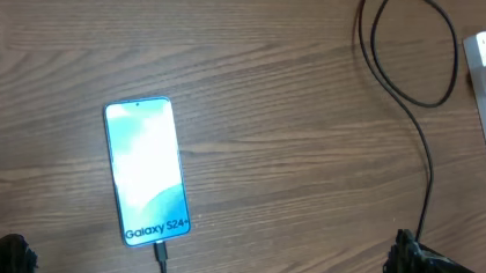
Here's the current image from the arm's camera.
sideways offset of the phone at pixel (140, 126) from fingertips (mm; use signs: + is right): -84
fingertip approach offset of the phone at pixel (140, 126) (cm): 31
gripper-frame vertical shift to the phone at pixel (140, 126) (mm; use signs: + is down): 118
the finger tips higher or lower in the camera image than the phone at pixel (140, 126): lower
